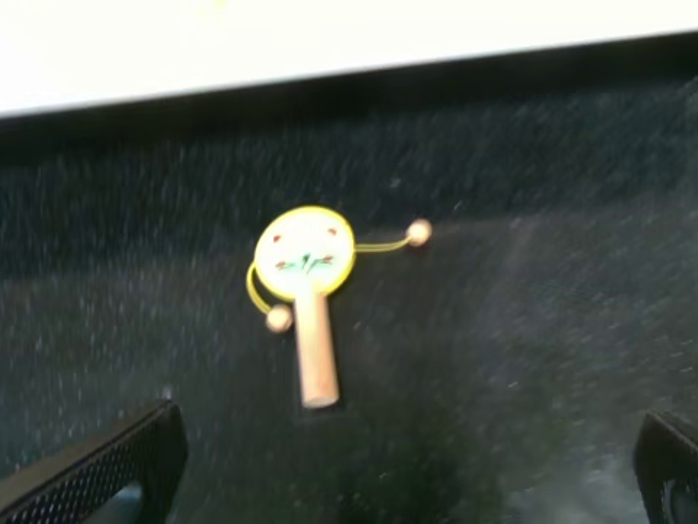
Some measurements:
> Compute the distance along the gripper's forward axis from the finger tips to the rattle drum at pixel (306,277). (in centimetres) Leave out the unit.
13.4
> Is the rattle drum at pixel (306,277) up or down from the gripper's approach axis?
down
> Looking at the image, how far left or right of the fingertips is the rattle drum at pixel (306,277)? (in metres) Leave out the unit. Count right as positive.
-0.055
